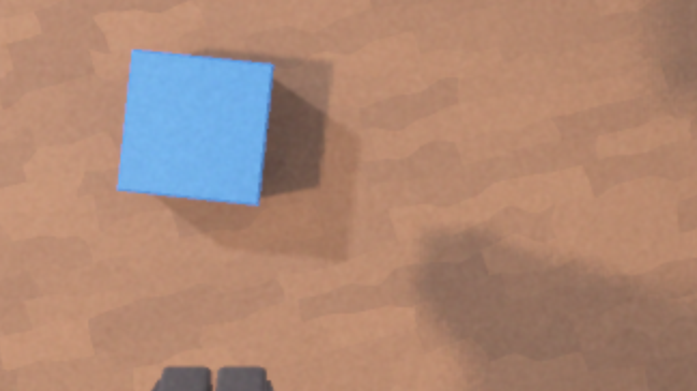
- For pixel (476, 349) and the cube at (196, 127), how much farther from the camera is the first? [inches] Leave out the unit.
= 2.0
- Camera-to-pixel (644, 278) range? [inches] Leave out the unit.
= 10.4
- Quick one: depth of pixel (11, 24)? [inches] Leave out the unit.
= 9.4
- Find the depth of pixel (517, 377). [inches] Leave out the unit.
= 10.3
- Please report the distance between the lens and pixel (108, 157). [inches] Leave out the unit.
= 9.6
- So how far is pixel (644, 278) from the cube at (196, 127)? [inches] Leave out the unit.
= 5.9
- Please report the distance between the lens and pixel (24, 37). [inches] Leave out the unit.
= 9.4
